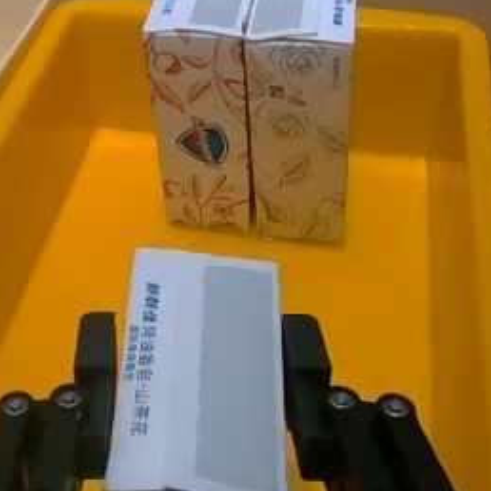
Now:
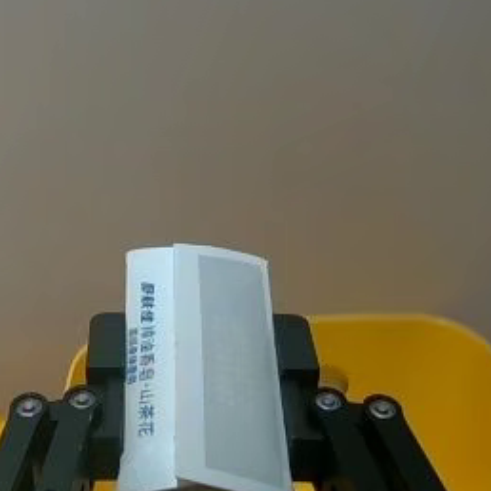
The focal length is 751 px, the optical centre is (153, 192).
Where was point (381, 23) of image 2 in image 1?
out of view
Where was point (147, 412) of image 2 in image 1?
moved
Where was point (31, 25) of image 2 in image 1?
out of view
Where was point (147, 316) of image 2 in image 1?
moved
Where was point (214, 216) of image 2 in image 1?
out of view
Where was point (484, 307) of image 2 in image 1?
out of view
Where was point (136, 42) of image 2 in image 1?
out of view
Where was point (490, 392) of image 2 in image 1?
out of view
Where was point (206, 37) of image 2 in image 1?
out of view
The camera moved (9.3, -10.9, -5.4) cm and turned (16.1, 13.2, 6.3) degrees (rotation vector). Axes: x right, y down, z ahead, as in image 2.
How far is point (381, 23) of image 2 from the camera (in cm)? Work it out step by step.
Match in image 1: out of view, so can't triangulate
Depth ≈ 30.2 cm
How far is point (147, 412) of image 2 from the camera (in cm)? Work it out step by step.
Match in image 1: it moved, so can't triangulate
Depth ≈ 14.9 cm
